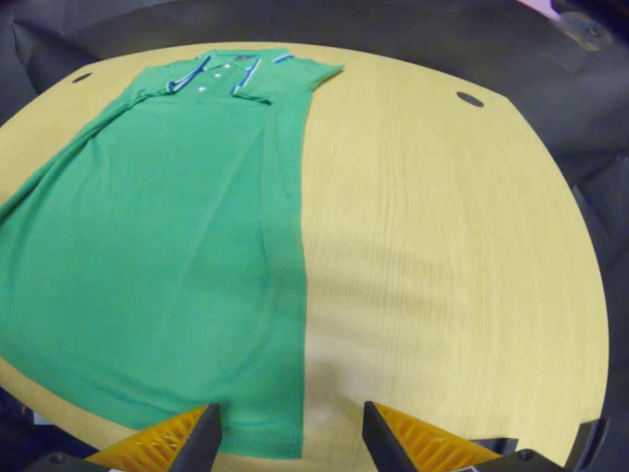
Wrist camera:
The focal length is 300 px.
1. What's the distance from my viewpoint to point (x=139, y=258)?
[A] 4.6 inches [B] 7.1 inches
[B]
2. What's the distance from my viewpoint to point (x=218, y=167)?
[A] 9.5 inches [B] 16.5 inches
[A]
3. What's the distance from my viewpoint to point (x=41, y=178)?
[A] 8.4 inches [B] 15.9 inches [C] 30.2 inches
[A]
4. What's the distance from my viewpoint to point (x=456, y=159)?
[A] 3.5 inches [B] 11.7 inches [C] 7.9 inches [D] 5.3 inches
[B]
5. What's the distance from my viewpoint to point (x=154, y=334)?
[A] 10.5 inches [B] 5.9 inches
[B]
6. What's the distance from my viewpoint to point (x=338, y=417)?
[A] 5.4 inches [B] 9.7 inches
[A]
